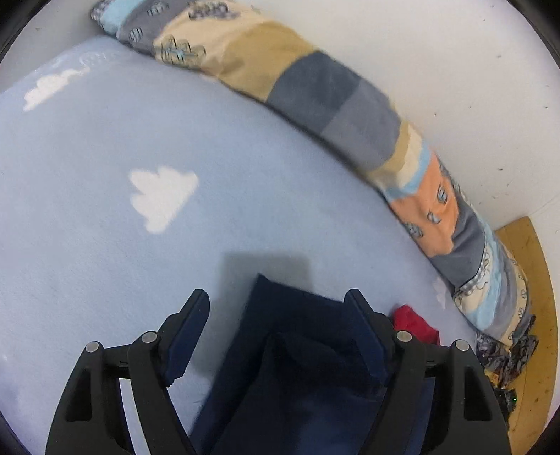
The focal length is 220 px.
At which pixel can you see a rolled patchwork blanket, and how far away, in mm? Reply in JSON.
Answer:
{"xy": [332, 99], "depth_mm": 300}

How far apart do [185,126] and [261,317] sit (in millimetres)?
260

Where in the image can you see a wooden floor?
(531, 279)

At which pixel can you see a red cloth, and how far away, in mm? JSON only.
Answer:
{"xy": [417, 323], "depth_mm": 293}

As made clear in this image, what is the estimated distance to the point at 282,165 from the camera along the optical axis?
31.2 centimetres

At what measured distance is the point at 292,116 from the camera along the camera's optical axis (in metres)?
0.348

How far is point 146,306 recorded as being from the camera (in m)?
0.152

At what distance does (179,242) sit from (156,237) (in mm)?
24

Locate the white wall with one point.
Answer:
(439, 50)

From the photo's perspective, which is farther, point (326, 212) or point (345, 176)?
point (345, 176)

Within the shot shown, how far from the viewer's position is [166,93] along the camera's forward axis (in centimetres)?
27.0

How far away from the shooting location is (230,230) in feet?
0.744

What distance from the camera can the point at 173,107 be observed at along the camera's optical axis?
264 mm

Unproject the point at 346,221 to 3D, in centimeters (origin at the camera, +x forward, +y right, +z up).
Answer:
(32.6, 10.3, 0.9)

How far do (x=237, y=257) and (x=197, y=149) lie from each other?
0.148 m

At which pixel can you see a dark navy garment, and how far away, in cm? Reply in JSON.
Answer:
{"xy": [297, 351], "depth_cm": 18.2}

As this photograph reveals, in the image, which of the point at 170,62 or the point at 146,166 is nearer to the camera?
the point at 146,166

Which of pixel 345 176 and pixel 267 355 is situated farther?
pixel 345 176

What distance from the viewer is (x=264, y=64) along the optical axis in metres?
0.289

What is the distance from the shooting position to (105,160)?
182mm

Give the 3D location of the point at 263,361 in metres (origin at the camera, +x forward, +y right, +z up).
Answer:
(0.166, -0.014, -0.118)

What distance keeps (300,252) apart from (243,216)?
8.0cm
